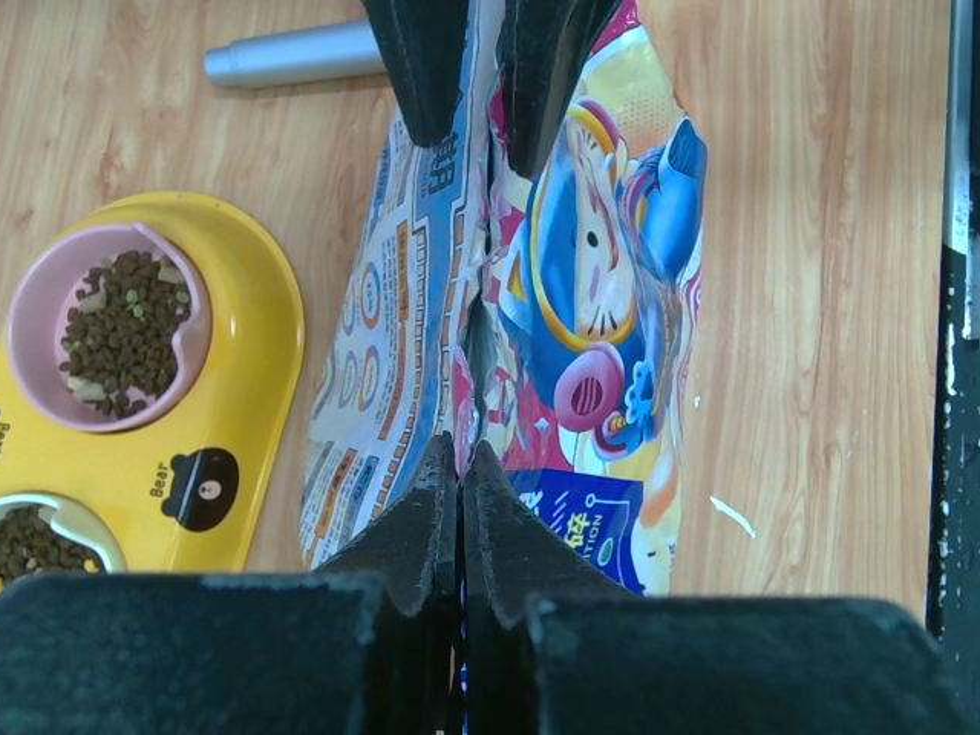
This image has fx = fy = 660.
The gripper must shift which way to line up with the printed cartoon bag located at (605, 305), left or right?
Answer: Right.
Determine whether the yellow double feeder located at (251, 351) is within 50 cm of the end-effector fingertips. Yes or no?
Answer: Yes.
quick check: the grey cylinder left or right of the tool tip
Answer: Left.
Is the pink bowl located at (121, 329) at a distance of less than 10 cm from the tips of the gripper fingers? Yes or no?
Answer: No.
